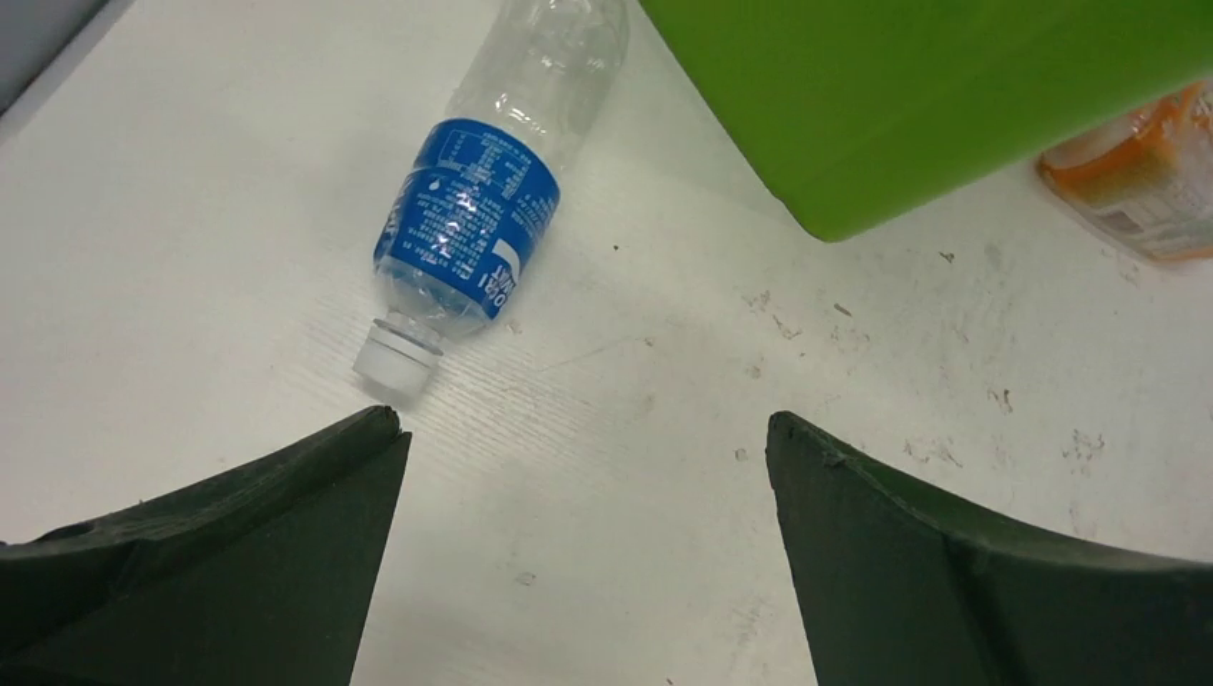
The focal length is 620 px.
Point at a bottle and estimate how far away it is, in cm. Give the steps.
Position in the image: (478, 199)
Endpoints: (419, 153), (549, 218)
Span in pixels = √((549 - 419)² + (218 - 153)²) = 145 px
True span ≈ 6.1 cm
Depth = focal length × true span / span in pixels = 620 × 6.1 / 145 = 26.1 cm
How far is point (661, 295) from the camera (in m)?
0.333
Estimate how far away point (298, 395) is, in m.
0.276
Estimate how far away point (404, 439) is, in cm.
14.9
